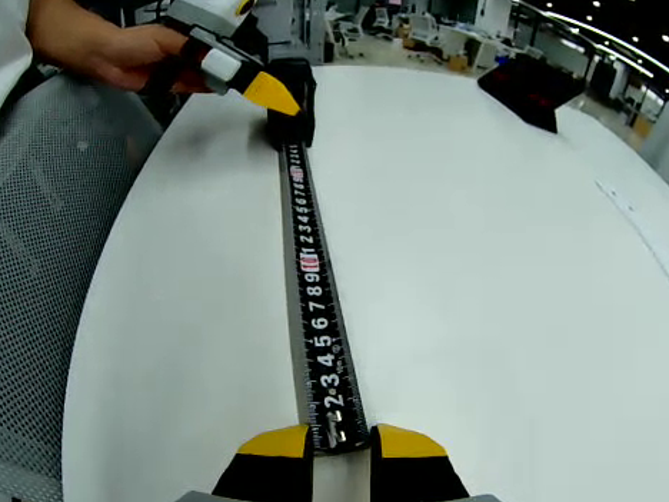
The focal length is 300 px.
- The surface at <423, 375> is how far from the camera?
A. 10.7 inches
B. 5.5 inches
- B.
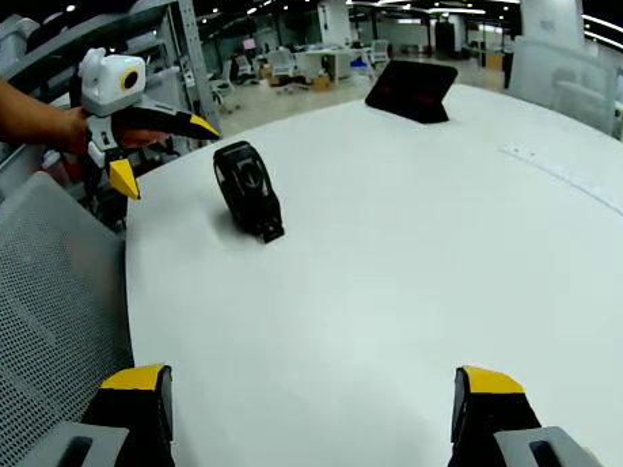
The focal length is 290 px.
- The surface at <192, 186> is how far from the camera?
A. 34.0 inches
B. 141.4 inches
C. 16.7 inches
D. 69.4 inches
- C.
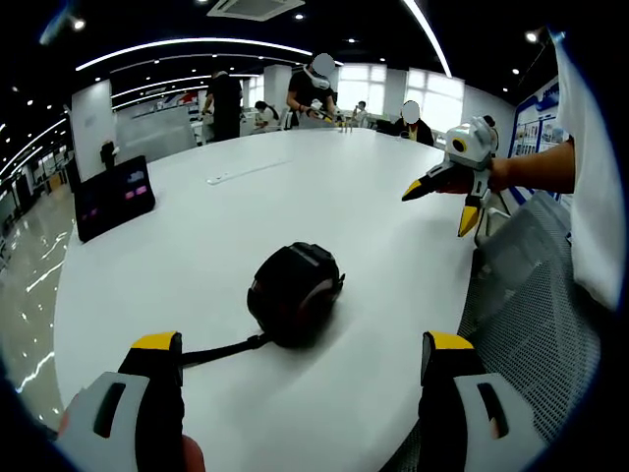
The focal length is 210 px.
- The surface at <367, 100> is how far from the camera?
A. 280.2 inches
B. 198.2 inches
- B.
